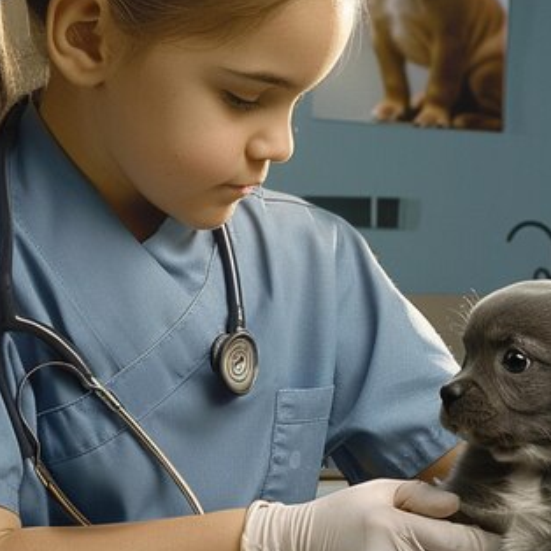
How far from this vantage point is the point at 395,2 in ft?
9.29

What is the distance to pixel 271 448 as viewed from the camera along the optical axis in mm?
1152

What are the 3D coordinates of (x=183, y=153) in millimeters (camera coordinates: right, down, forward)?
(-59, -78, 1009)

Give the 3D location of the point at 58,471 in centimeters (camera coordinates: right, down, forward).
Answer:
(-15, 13, 105)

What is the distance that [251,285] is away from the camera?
3.88 ft

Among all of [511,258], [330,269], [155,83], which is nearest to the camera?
[155,83]

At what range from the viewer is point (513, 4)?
2831 mm

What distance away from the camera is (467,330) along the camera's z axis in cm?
90

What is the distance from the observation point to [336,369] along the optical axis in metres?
1.22

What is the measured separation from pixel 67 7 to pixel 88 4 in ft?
0.05

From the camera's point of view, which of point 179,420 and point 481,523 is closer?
point 481,523

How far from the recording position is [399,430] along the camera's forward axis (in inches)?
46.6

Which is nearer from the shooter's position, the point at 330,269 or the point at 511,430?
the point at 511,430

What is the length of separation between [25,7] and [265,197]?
0.80ft

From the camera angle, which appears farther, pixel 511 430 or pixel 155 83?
pixel 155 83

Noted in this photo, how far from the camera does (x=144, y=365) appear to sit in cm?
108

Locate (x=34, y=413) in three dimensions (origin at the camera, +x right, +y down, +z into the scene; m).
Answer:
(-0.16, 0.09, 1.03)

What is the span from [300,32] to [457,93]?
1866mm

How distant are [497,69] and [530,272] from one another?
37cm

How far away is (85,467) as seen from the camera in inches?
41.3

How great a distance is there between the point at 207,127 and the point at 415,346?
308mm

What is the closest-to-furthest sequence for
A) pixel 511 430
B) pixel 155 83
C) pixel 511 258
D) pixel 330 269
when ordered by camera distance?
pixel 511 430 < pixel 155 83 < pixel 330 269 < pixel 511 258

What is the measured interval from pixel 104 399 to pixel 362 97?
6.15 ft
